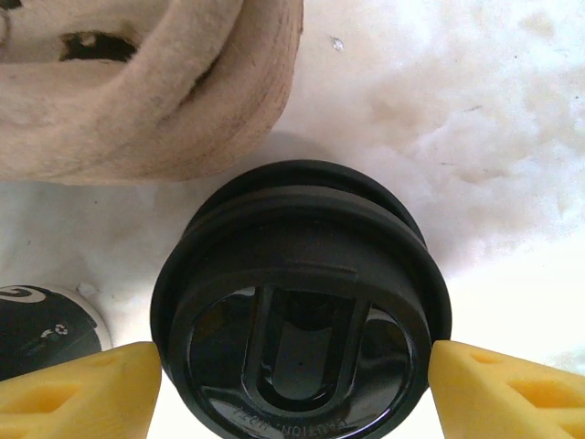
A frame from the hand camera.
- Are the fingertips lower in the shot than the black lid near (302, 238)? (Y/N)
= Y
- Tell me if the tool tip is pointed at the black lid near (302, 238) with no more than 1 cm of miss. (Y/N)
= N
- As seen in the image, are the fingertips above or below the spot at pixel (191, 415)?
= above
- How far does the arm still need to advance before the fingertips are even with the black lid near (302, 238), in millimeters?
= 11
